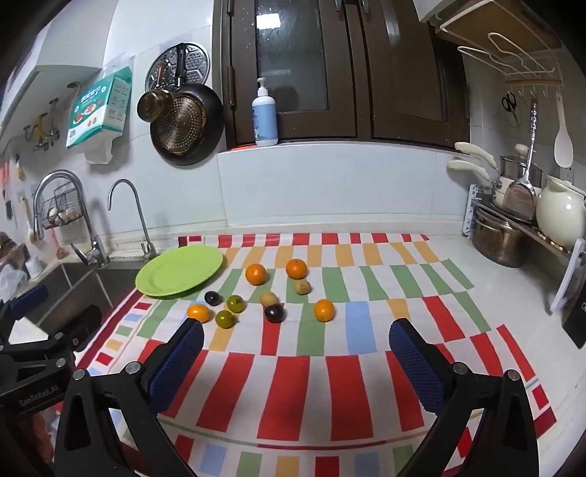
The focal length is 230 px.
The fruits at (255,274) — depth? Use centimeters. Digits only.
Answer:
41.0
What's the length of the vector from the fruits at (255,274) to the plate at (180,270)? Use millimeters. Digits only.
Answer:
207
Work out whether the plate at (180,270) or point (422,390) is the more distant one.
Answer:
plate at (180,270)
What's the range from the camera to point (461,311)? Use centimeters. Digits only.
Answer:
30.0
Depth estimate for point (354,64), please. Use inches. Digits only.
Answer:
17.5
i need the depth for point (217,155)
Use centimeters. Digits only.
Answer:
51.9
